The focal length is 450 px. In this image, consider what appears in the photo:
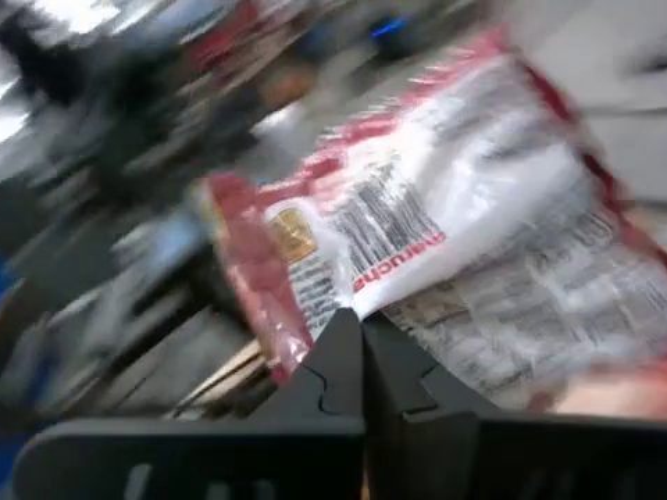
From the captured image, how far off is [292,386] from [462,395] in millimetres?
25

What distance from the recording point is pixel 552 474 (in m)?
0.04

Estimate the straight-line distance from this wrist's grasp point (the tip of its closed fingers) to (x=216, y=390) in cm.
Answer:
74.1

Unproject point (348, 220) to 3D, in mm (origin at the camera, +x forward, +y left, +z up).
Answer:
(118, -4, 8)

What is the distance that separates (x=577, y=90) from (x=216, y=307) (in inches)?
97.87

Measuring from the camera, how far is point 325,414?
2.33 inches

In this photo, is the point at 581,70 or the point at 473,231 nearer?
the point at 473,231

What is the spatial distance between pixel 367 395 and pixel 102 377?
4.081 feet

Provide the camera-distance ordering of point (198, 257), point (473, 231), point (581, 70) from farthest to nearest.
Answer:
point (581, 70)
point (198, 257)
point (473, 231)

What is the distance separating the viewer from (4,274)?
9.338ft

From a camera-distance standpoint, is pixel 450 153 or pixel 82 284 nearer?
pixel 450 153

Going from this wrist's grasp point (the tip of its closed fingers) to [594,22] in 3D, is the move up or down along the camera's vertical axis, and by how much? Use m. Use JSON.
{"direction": "up", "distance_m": 1.593}

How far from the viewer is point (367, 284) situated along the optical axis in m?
0.11

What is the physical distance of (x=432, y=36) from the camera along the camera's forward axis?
4.82m

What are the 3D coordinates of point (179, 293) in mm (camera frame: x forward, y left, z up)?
(1167, 407, -116)

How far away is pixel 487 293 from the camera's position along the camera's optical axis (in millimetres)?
119

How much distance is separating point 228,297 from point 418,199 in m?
1.07

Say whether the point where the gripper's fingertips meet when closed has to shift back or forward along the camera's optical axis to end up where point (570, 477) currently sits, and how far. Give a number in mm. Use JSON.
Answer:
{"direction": "back", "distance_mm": 74}

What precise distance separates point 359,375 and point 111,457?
0.04 m

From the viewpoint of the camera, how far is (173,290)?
1211 millimetres

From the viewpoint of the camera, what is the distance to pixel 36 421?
1.954ft

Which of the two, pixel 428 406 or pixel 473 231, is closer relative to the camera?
pixel 428 406

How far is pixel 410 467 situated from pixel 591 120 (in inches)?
105.68

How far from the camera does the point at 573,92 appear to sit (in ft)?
8.66

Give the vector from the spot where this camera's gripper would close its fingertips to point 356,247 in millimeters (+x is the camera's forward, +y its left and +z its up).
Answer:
(4, -1, 20)

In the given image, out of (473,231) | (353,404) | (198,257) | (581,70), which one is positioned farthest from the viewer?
(581,70)

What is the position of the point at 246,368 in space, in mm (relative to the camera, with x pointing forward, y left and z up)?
(786, 154, -210)
